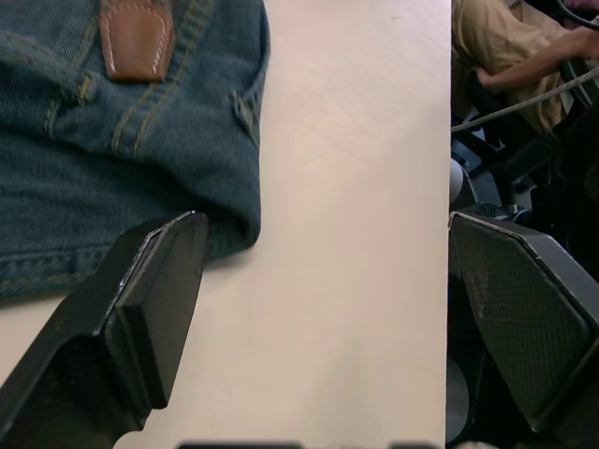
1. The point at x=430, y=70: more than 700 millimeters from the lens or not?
no
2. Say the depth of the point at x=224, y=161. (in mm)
approximately 147 millimeters
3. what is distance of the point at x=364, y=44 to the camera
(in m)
approximately 0.299 meters
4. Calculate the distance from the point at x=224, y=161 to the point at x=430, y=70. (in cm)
approximately 24.8 centimeters
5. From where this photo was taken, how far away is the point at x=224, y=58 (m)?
approximately 0.201 meters
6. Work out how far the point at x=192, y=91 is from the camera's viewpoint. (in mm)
approximately 174 millimeters
